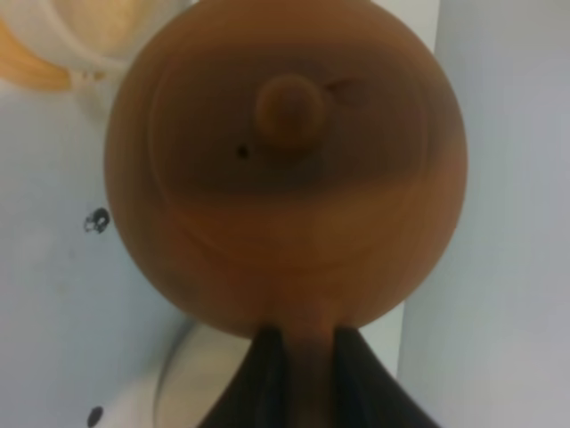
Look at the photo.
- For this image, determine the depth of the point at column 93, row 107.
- Estimated at 21.4 centimeters.
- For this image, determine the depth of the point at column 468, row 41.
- Estimated at 41.0 centimeters.
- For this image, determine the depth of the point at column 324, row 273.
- Estimated at 12.3 centimeters.
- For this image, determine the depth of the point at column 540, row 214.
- Estimated at 39.8 centimeters.
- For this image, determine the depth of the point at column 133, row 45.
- Estimated at 21.6 centimeters.
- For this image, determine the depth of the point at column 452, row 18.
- Estimated at 41.6 centimeters.
